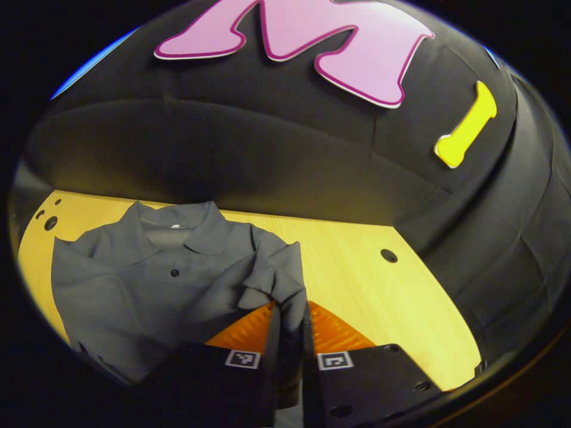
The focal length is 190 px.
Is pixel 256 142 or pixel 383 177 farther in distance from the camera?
pixel 383 177

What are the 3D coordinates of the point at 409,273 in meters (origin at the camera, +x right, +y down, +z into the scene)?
(0.315, 0.171, 0.390)

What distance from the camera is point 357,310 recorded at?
275 mm

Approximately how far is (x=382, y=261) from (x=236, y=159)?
402 mm

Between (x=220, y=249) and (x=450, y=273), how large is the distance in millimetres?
711

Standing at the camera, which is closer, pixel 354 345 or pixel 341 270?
pixel 354 345

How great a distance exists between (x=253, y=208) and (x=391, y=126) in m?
0.315

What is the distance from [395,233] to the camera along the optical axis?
0.534 meters

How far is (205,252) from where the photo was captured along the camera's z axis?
0.295 m

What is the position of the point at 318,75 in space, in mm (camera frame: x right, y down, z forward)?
(37, -197, 175)

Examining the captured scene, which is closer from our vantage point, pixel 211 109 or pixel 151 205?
pixel 211 109

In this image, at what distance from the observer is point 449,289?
16.34 inches

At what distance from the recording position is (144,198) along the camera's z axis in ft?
1.044

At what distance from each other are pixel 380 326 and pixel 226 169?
40.3 centimetres

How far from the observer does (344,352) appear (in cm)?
6.1

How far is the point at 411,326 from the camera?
0.252m

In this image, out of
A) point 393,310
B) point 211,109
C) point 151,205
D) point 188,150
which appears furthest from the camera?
point 151,205

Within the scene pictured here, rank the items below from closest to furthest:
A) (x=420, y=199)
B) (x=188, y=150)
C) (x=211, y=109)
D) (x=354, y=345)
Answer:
(x=354, y=345), (x=211, y=109), (x=188, y=150), (x=420, y=199)

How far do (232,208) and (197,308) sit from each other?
0.241 m

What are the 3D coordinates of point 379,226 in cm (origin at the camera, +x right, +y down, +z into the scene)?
(29.1, 4.2, 54.2)

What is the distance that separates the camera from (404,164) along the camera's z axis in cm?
30.9

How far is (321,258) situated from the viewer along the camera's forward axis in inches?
14.40

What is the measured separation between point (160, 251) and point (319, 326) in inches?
11.35
